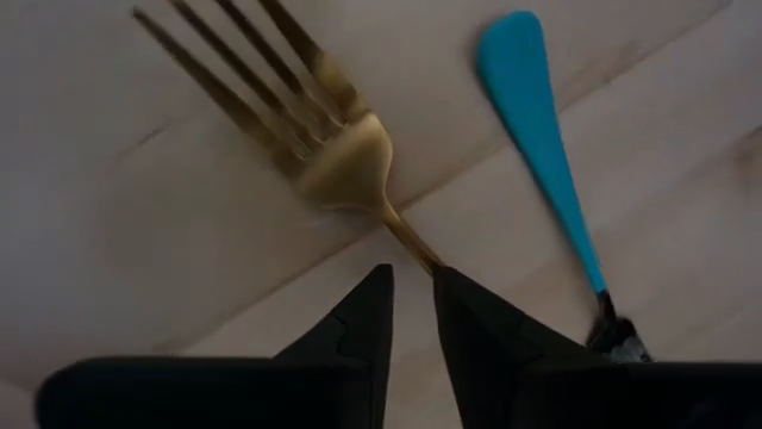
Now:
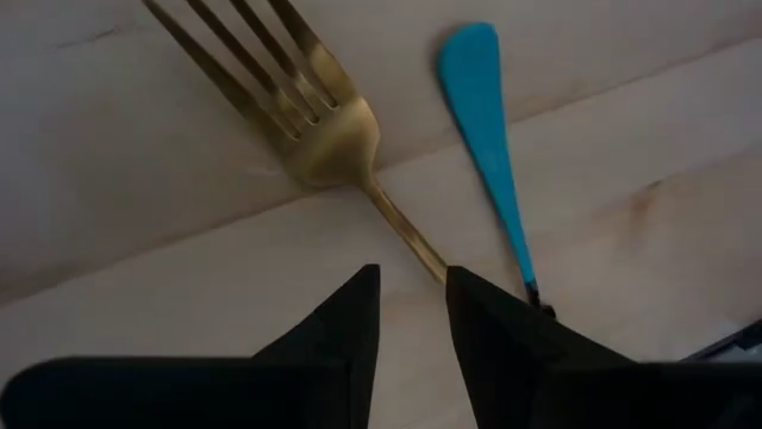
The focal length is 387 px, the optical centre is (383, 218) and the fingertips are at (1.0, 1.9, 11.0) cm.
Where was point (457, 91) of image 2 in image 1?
[502, 87]
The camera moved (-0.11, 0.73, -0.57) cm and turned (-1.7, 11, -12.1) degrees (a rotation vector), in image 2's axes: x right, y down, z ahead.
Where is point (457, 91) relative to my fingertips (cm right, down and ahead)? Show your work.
Same point in image 1: (502, 87)
Lens distortion: small
Corrected for the turn = (502, 87) rotated by (1.7, -11, 12.1) degrees = (450, 100)
Disparity in y = 100 − 91 = 9 px, too small to triangulate
Depth by eye ≈ 11.8 cm
Right of the camera = (x − centre x) × depth / focal length = (457 − 383) × 11.8 / 387 = 2.3 cm
Down from the camera = (y − centre y) × depth / focal length = (91 − 218) × 11.8 / 387 = -3.9 cm
Offset = (right, down, depth) − fingertips = (2.3, -3.9, 11.8) − (1.0, 1.9, 11.0) = (1.3, -5.8, 0.8) cm
Would the fingertips close on that exact spot? no
